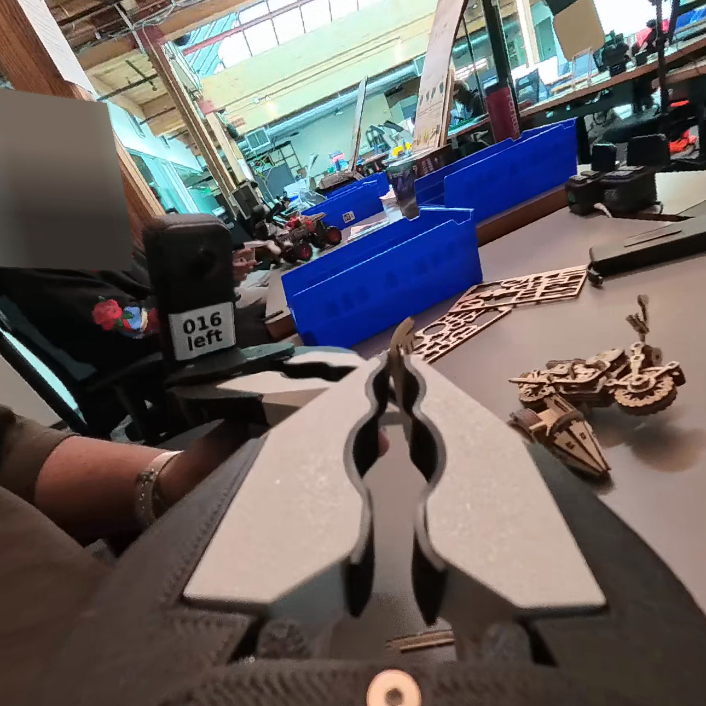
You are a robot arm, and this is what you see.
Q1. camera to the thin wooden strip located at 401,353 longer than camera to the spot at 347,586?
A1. Yes

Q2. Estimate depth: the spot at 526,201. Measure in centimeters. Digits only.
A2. 87.5

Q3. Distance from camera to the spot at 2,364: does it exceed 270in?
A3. No

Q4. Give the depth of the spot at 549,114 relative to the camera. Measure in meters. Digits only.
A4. 2.974

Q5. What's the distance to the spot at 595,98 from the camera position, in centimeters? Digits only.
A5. 242.1

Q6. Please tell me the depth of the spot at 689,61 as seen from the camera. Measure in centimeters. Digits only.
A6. 198.4

